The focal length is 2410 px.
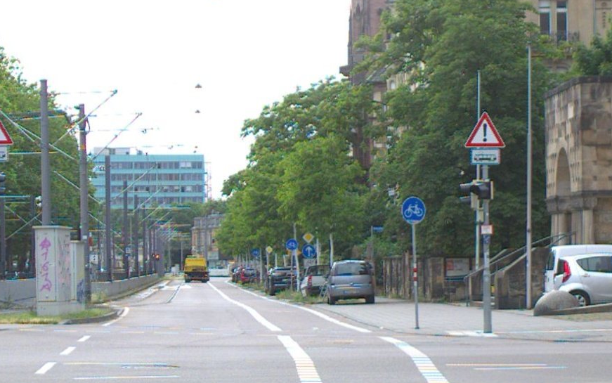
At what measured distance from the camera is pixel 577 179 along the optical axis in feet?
254

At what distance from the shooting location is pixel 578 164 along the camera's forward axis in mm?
77278

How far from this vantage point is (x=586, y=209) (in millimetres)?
77678

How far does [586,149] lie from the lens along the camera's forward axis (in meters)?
76.6

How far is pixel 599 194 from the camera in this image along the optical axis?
72.7 meters

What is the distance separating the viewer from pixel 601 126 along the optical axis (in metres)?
72.5
